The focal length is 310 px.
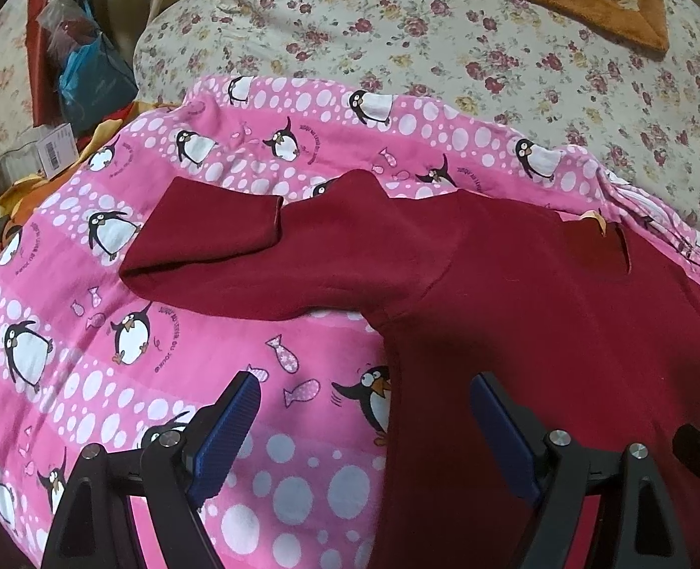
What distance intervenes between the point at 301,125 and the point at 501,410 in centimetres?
35.7

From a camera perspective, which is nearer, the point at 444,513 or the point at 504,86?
the point at 444,513

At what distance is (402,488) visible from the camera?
10.7 centimetres

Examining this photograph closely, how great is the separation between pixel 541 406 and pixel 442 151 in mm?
269

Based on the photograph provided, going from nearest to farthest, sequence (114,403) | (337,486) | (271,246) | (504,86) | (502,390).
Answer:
(502,390) → (337,486) → (114,403) → (271,246) → (504,86)

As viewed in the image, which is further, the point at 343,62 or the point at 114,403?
the point at 343,62

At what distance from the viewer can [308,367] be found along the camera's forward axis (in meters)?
0.161

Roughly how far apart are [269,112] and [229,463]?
15.00 inches

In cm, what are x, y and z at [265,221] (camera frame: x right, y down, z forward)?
(-7.2, -5.4, 25.2)

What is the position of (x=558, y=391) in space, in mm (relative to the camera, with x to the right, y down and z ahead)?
(111, 57, 130)

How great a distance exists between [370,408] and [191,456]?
96 mm

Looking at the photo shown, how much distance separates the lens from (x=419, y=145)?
1.004 ft

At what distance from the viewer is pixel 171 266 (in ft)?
0.741

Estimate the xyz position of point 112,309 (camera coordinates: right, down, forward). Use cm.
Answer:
(-19.6, 1.9, 19.9)

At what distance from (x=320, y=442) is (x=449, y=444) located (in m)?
0.059

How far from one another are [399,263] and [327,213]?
2.98 inches

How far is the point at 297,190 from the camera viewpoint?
321 mm

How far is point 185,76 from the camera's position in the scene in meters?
0.389

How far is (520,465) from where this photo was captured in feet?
0.212

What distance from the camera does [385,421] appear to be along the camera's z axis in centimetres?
13.8

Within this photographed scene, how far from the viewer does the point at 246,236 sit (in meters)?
0.237

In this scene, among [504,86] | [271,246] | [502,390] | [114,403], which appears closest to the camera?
[502,390]

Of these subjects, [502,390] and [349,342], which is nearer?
[502,390]
